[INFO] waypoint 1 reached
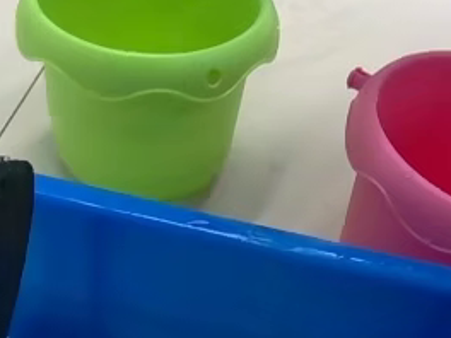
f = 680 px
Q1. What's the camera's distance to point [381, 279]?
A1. 8.0 in.

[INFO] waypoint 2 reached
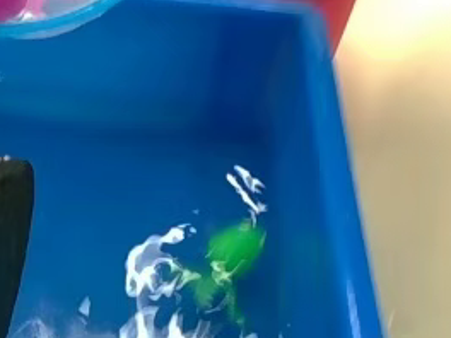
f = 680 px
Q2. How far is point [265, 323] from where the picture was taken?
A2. 8.6 in.

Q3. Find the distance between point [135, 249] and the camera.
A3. 9.2 in.

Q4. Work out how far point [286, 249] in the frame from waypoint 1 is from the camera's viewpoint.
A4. 8.1 in.

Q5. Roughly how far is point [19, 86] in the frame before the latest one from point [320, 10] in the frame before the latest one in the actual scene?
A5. 8.5 in.

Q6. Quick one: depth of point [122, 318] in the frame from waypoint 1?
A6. 9.0 in.

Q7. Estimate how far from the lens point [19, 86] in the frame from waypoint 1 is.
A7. 14.6 in.

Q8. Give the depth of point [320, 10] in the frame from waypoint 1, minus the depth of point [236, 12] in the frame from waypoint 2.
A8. 8.9 in.

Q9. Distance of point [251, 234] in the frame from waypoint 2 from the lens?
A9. 9.3 in.

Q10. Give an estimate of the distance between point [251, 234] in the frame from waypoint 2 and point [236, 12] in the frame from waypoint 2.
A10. 3.2 in.

